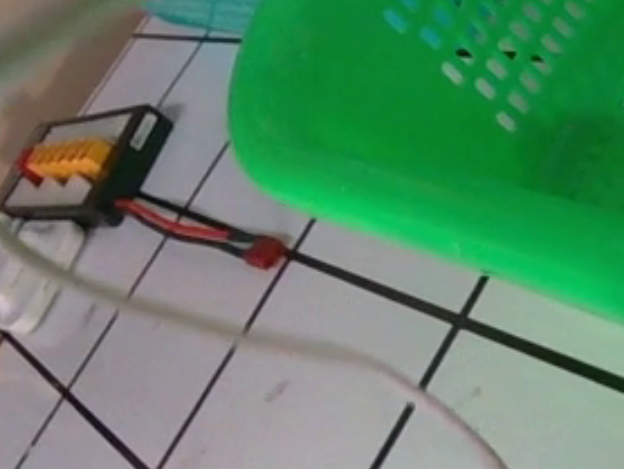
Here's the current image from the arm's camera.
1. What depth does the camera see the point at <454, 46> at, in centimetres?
The camera sees the point at <454, 46> at a depth of 26.3 centimetres.
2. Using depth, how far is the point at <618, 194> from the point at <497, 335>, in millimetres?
The point at <618, 194> and the point at <497, 335> sit about 54 millimetres from each other.
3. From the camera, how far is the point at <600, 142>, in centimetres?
The distance from the camera to the point at <600, 142> is 26.3 centimetres.
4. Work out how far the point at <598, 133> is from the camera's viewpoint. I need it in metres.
The range from the camera to the point at <598, 133> is 0.266 metres.
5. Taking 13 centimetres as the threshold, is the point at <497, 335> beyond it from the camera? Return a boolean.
true
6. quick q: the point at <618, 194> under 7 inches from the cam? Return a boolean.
false
